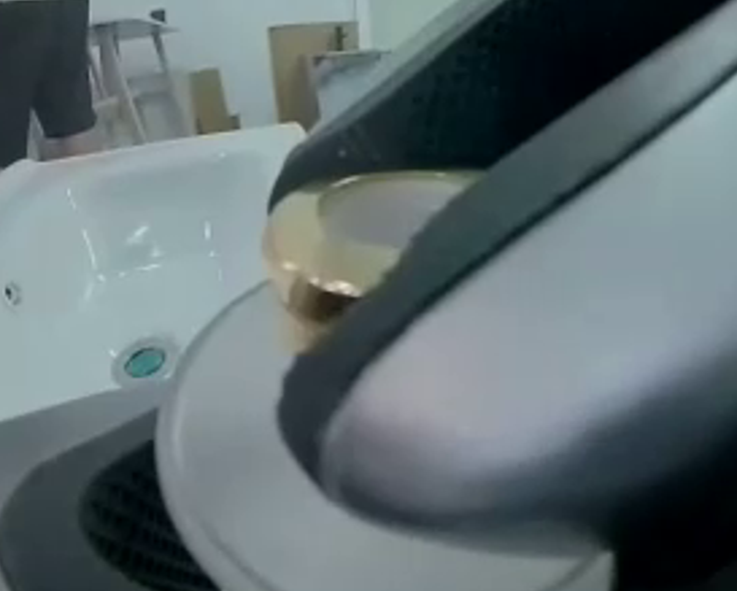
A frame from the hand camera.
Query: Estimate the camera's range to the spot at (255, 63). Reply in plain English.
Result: I'd say 2.34 m.
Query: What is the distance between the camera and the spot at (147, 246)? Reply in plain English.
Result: The depth is 0.43 m.
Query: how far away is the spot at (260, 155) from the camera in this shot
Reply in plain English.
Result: 0.43 m or so.
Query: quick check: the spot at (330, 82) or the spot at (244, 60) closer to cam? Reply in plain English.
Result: the spot at (330, 82)
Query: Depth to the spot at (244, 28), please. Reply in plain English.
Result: 2.19 m from the camera.
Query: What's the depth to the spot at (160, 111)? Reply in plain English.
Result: It's about 2.14 m away.
